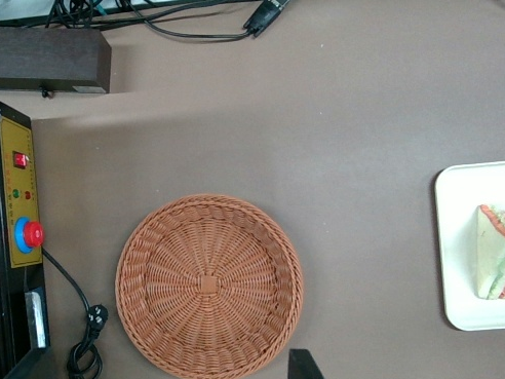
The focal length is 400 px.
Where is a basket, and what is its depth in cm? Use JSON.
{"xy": [211, 288], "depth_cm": 65.7}
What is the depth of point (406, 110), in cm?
64.7
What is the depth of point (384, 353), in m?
0.651
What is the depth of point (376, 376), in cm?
65.2
